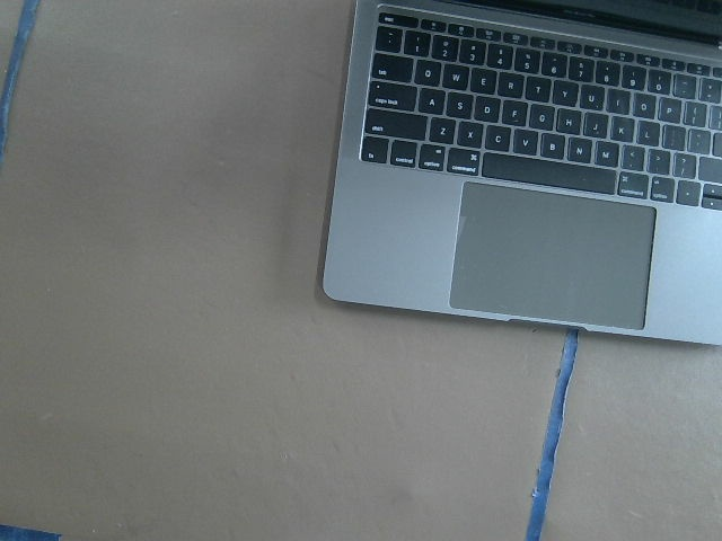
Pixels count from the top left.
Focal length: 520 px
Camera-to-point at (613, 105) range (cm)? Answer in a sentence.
Measured from the camera, the point at (613, 105) is 36.3 centimeters away.
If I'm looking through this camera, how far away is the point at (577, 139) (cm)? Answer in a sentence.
In camera coordinates, the point at (577, 139) has a depth of 35.9 centimeters.
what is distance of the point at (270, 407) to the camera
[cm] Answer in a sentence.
From the look of it, the point at (270, 407) is 34.4 centimeters from the camera.
